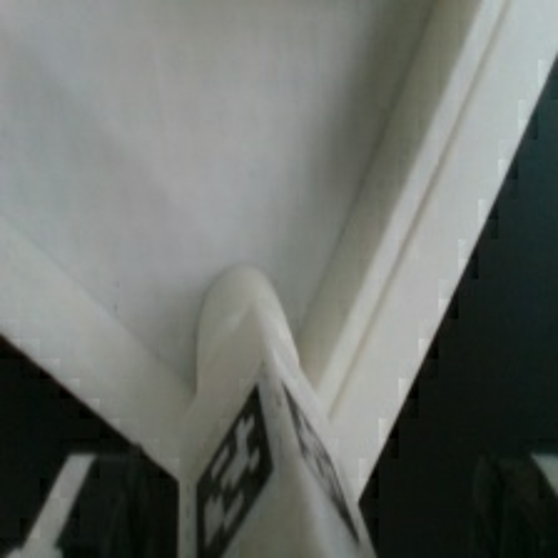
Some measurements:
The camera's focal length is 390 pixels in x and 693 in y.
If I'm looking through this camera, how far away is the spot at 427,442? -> 17.9 cm.
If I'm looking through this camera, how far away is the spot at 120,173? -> 12.8 cm.
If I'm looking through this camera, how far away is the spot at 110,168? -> 12.7 cm.
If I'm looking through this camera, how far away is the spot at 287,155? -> 13.9 cm.
